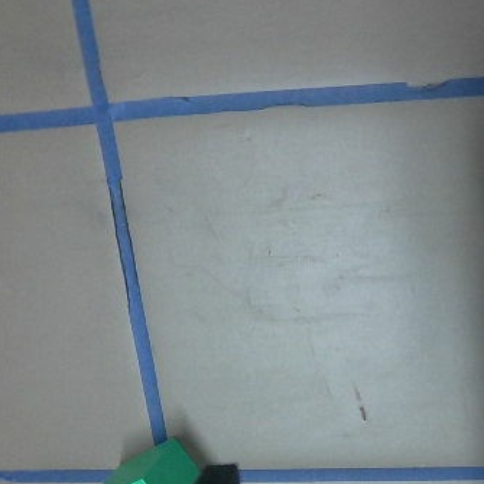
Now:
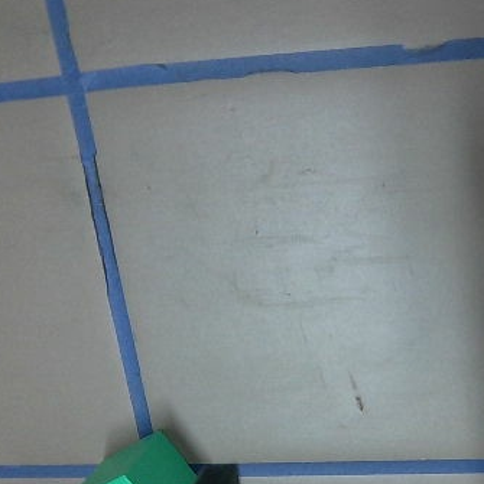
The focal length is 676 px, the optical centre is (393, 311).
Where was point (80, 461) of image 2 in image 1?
[97, 466]
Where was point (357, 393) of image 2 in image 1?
[361, 404]
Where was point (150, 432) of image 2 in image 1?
[165, 439]
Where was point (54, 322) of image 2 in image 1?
[76, 334]
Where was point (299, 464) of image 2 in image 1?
[305, 470]
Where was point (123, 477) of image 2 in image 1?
[140, 481]
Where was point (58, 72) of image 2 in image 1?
[89, 103]
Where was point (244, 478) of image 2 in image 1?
out of view
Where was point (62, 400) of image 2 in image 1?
[82, 408]
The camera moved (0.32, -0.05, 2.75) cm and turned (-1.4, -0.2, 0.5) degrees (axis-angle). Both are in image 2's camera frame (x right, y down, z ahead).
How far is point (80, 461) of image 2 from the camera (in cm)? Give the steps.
In image 1: (97, 466)
Lens distortion: small
Corrected for the turn = (97, 466) rotated by (1.4, 0.2, -0.5) degrees = (103, 451)
Parallax in x = 103 - 80 = 23 px
Pixels from centre = 103 - 393 = -290 px
Depth = (focal length * move right - pixels from centre * move ahead) / parallax = (676 * 0.32 - (-290) * 2.75) / 23 = (216.32 - (-797.5)) / 23 = 1013.82 / 23 = 44.1 cm
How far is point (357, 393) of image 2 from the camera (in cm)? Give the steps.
In image 1: (361, 404)
Lens distortion: small
Corrected for the turn = (361, 404) rotated by (1.4, 0.2, -0.5) degrees = (364, 387)
Parallax in x = 364 - 357 = 7 px, too small to triangulate
Depth by eye ~ 40.2 cm
